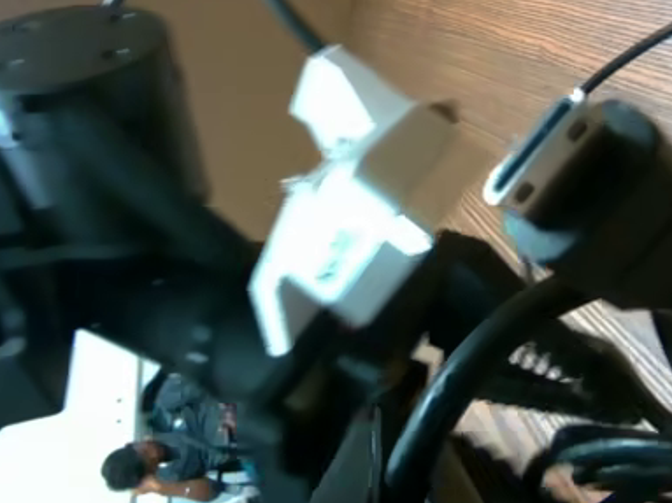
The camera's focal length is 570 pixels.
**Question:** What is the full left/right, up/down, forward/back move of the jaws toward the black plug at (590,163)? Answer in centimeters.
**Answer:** The move is 3.3 cm right, 4.2 cm up and 2.5 cm forward.

